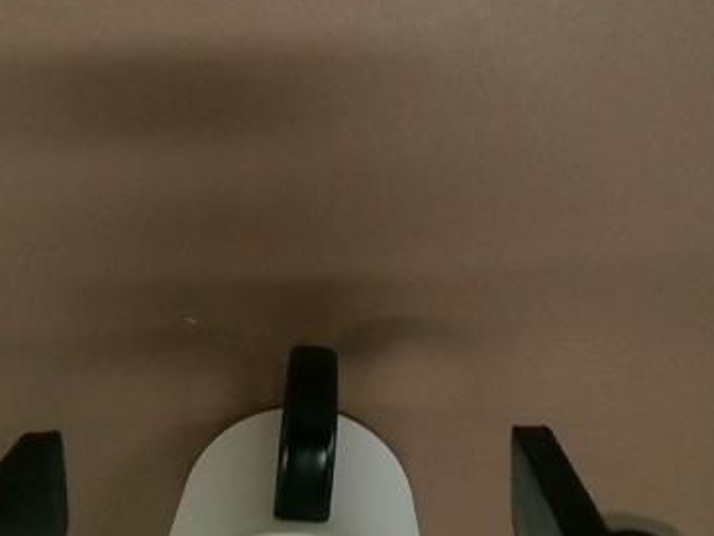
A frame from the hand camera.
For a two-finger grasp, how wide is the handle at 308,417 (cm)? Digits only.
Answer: 1.6
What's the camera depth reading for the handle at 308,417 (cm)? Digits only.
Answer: 22.6
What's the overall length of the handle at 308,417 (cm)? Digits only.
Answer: 5.6
